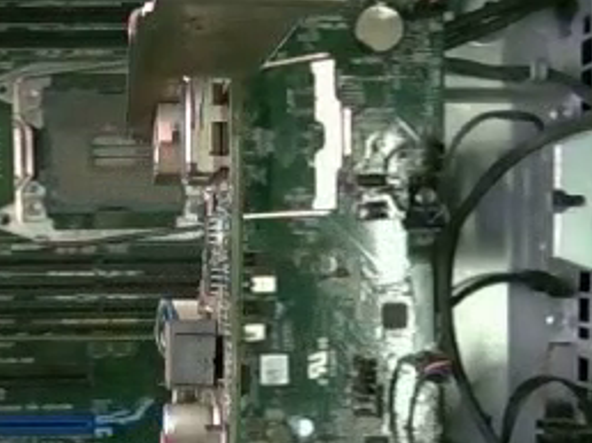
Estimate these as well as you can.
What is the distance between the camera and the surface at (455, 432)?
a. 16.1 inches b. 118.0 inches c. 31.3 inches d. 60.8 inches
a. 16.1 inches
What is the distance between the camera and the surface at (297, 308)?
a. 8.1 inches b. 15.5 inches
b. 15.5 inches
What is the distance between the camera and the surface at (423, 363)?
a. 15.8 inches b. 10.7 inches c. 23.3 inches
a. 15.8 inches
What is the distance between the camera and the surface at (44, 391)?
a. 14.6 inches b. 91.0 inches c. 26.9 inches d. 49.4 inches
a. 14.6 inches
